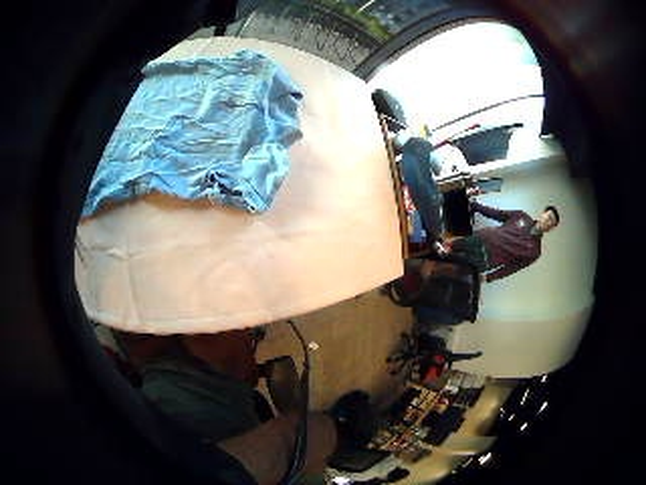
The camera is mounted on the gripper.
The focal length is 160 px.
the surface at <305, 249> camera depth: 29.6 cm
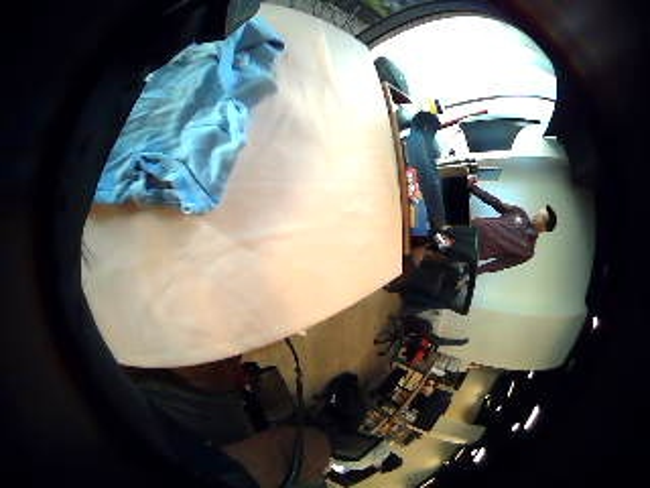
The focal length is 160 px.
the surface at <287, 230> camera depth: 21.0 cm
